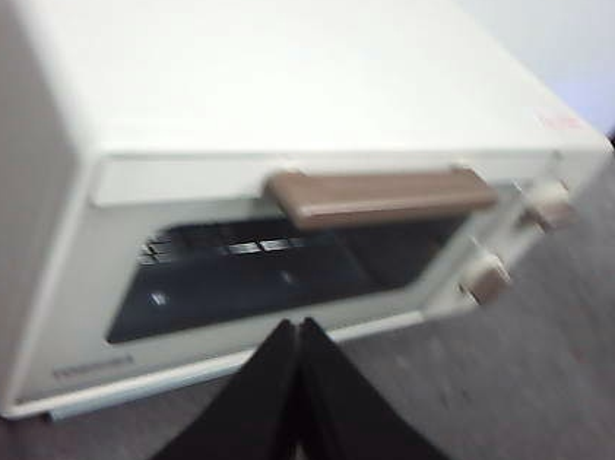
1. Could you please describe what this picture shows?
The picture shows a slightly blurry, tilted view of a white countertop oven with a dark glass door, a brown handle and two knobs, with dark gripper fingers at the bottom edge.
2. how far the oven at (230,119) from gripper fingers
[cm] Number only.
16.0
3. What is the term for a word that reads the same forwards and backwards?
A palindrome
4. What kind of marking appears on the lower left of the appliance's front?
Small, blurred lettering
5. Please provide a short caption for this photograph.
A white toaster oven with a brown handle rests on a dark surface.
